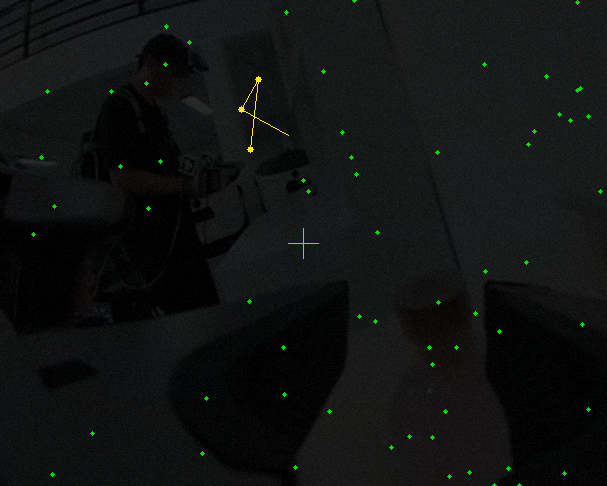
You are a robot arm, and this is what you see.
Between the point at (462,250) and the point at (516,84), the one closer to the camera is the point at (516,84).
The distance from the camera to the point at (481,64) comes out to 38.0 cm.
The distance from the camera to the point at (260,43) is 288.2 cm.
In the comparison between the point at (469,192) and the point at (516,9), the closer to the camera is the point at (516,9).
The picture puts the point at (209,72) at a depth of 267.0 cm.
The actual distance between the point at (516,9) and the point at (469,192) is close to 42.1 cm.
